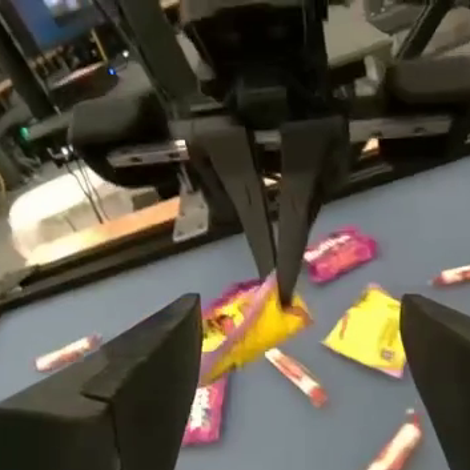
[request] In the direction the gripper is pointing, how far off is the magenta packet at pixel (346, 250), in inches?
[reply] 13.5
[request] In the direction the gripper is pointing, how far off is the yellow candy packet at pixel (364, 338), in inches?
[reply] 8.4
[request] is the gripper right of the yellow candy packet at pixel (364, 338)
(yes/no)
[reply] no
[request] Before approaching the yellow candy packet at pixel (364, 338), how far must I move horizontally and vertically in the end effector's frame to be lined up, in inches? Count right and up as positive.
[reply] [2.7, -5.5]
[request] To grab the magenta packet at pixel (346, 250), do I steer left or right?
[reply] right
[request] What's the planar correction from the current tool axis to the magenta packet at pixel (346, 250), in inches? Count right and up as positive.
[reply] [2.9, -4.4]
